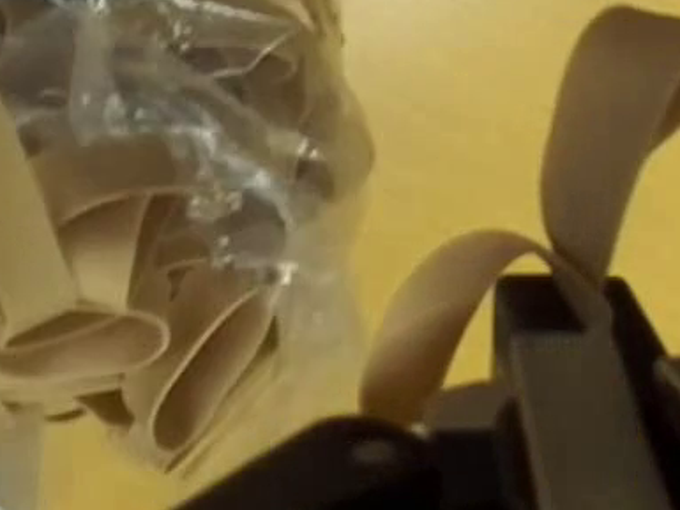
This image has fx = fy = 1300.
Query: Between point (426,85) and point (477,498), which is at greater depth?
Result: point (426,85)
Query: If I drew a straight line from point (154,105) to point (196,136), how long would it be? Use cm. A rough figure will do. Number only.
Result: 1
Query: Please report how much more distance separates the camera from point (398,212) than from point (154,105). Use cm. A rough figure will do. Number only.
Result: 25
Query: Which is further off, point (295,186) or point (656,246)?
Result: point (656,246)
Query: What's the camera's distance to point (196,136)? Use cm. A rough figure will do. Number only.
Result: 24
